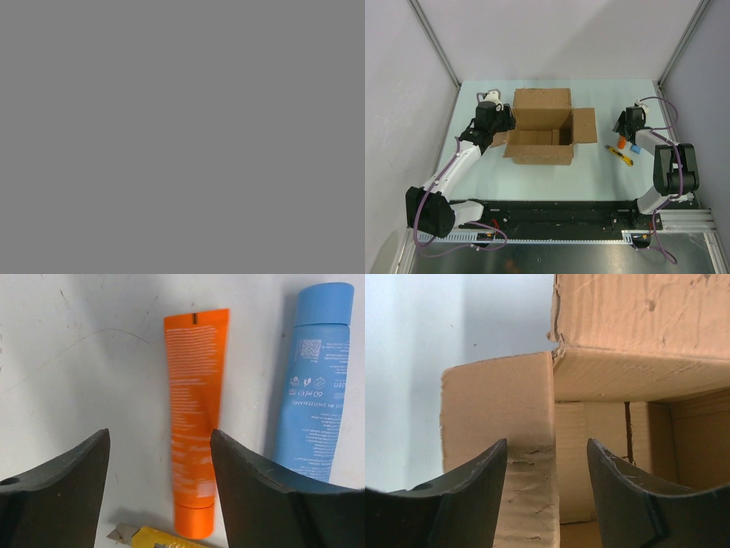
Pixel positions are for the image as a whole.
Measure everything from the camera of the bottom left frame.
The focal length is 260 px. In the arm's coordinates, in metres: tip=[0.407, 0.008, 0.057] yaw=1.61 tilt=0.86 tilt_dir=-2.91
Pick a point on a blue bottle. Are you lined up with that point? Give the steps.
Blue bottle: at (314, 379)
Going straight down, the gripper lands at: (170, 420)
Error right in the image ~ 0.091 m
Error up in the image ~ 0.028 m
Image right, in the arm's axes = (cos(yaw), sin(yaw)) = (cos(1.61), sin(1.61)) = (-0.039, 0.999)
Image up, in the arm's axes = (-sin(yaw), cos(yaw)) = (-0.999, -0.039)
Move = error right * image right + error up * image up = 0.091 * (-0.039, 0.999) + 0.028 * (-0.999, -0.039) = (-0.032, 0.090) m
New position = tip + move = (0.407, 0.008) + (-0.032, 0.090) = (0.375, 0.098) m
Distance to move = sqrt((-0.032)**2 + 0.090**2) = 0.096 m
Lined up (within 0.02 m)? 0.096 >= 0.02, so no
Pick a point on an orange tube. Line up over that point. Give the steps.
Orange tube: at (193, 424)
Going straight down, the gripper lands at: (170, 420)
Error right in the image ~ 0.020 m
Error up in the image ~ 0.000 m
Image right, in the arm's axes = (cos(yaw), sin(yaw)) = (cos(1.61), sin(1.61)) = (-0.039, 0.999)
Image up, in the arm's axes = (-sin(yaw), cos(yaw)) = (-0.999, -0.039)
Move = error right * image right + error up * image up = 0.020 * (-0.039, 0.999) + 0.000 * (-0.999, -0.039) = (-0.001, 0.020) m
New position = tip + move = (0.407, 0.008) + (-0.001, 0.020) = (0.406, 0.028) m
Distance to move = sqrt((-0.001)**2 + 0.020**2) = 0.02002 m
Lined up before the move (within 0.02 m)? 0.02002 >= 0.02, so no
